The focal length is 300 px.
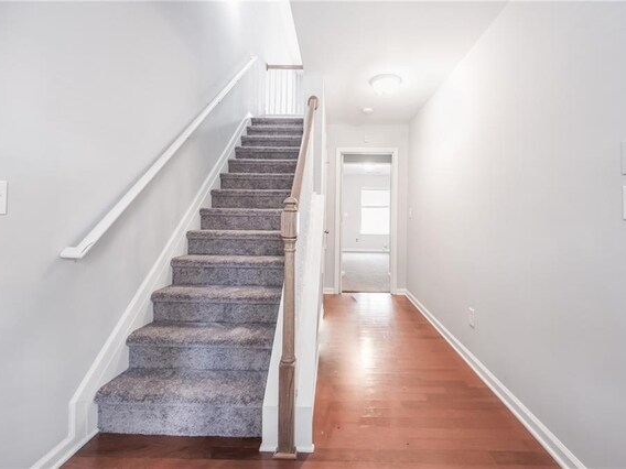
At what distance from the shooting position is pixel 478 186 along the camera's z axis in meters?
2.23

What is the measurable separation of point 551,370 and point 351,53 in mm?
2570

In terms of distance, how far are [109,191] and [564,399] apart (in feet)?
8.08

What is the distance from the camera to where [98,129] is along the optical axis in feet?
4.92

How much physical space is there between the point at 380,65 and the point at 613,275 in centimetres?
233

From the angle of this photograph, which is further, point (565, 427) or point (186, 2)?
point (186, 2)

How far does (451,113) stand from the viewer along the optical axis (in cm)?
276

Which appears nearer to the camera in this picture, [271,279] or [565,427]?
[565,427]

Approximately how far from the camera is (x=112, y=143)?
5.23ft

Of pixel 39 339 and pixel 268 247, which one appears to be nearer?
pixel 39 339

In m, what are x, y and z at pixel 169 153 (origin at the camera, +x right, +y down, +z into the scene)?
(-0.93, -0.52, 1.95)

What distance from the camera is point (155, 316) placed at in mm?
1951

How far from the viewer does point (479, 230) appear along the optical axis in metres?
2.21

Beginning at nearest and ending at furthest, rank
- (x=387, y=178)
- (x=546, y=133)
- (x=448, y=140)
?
1. (x=546, y=133)
2. (x=448, y=140)
3. (x=387, y=178)

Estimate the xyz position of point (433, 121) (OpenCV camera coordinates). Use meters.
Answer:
(1.34, -1.25, 3.26)

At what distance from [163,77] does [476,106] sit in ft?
7.44

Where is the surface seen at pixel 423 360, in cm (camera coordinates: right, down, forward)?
(88, 100, 234)

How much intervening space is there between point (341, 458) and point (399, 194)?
3640 mm

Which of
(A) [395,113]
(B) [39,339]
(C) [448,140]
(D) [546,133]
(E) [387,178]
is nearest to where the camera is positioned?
(B) [39,339]

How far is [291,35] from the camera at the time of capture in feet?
19.6

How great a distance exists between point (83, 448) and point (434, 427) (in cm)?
173

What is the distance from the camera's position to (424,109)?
11.7 feet

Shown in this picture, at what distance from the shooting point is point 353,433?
5.05 ft
